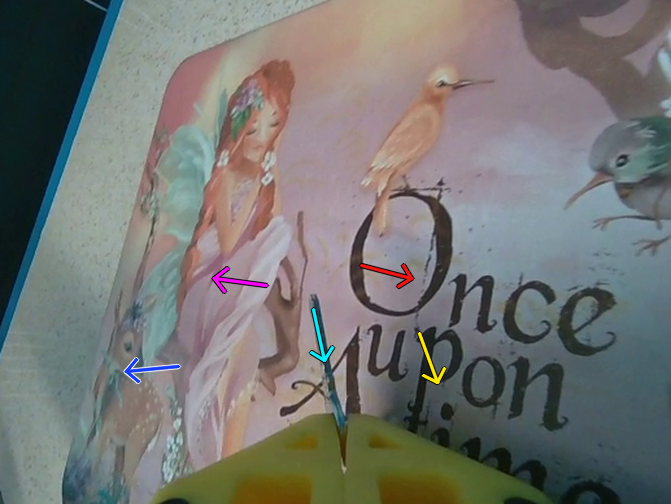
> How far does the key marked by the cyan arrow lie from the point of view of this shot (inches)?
Its depth is about 4.5 inches.
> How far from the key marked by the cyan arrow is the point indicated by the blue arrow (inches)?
It's about 3.7 inches.
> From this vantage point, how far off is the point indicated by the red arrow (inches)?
Estimated at 4.0 inches.
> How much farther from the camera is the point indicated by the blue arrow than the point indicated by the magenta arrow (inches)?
Depth difference is 1.0 inches.
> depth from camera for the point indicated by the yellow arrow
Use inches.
About 3.7 inches.
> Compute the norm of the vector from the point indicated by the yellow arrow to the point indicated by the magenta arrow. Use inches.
It's about 3.2 inches.
